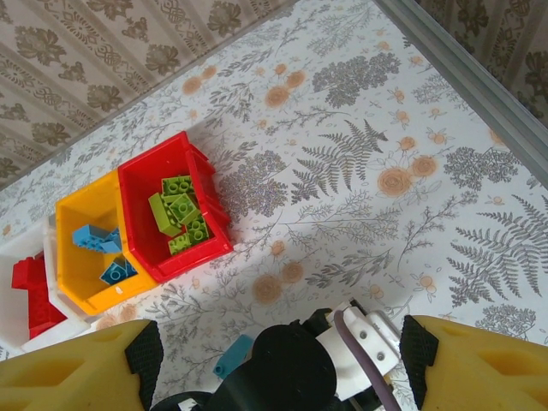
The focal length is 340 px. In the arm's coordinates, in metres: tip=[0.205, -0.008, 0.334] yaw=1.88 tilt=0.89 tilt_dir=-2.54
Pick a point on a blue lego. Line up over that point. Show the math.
Blue lego: pixel (231, 360)
Going straight down, the gripper lands at: (363, 338)
Offset right in the image: about -0.163 m
Offset up in the image: about -0.018 m
Image right, in the arm's axes = (cos(yaw), sin(yaw)) = (cos(1.88), sin(1.88)) = (-0.304, 0.953)
Image up, in the arm's axes = (-sin(yaw), cos(yaw)) = (-0.953, -0.304)
Move = offset right * image right + offset up * image up = -0.163 * (-0.304, 0.953) + (-0.018) * (-0.953, -0.304) = (0.067, -0.150) m
Goal = tip + move = (0.205, -0.008) + (0.067, -0.150) = (0.272, -0.158) m
Length of the move = sqrt(0.067^2 + (-0.150)^2) = 0.164 m
Lined up to begin with (within 0.02 m)? 0.164 >= 0.02, so no
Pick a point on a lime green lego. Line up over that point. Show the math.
Lime green lego: pixel (166, 222)
Going straight down, the gripper lands at: (363, 338)
Offset right in the image: about -0.270 m
Offset up in the image: about 0.166 m
Image right, in the arm's axes = (cos(yaw), sin(yaw)) = (cos(1.88), sin(1.88)) = (-0.304, 0.953)
Image up, in the arm's axes = (-sin(yaw), cos(yaw)) = (-0.953, -0.304)
Move = offset right * image right + offset up * image up = -0.270 * (-0.304, 0.953) + 0.166 * (-0.953, -0.304) = (-0.076, -0.308) m
Goal = tip + move = (0.205, -0.008) + (-0.076, -0.308) = (0.129, -0.316) m
Length of the move = sqrt((-0.076)^2 + (-0.308)^2) = 0.317 m
Lined up to begin with (within 0.02 m)? 0.317 >= 0.02, so no
